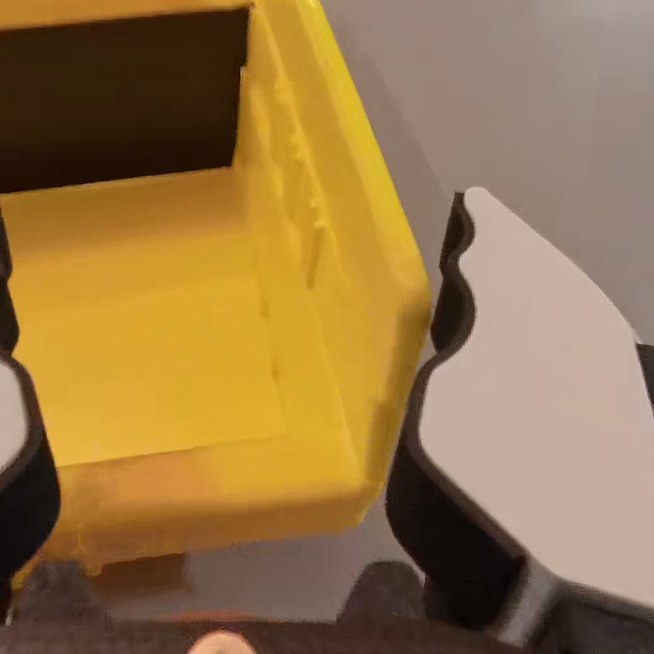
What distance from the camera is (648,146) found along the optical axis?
11.50 inches

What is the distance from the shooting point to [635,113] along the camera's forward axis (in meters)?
0.304

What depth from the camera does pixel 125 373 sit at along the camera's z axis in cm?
20.5

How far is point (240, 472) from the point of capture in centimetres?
14.3

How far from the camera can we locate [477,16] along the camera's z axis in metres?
0.340

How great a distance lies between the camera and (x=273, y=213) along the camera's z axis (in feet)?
0.654

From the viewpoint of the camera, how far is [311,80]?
0.502 feet

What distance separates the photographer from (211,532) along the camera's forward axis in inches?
5.81

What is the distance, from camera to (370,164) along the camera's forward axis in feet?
0.429
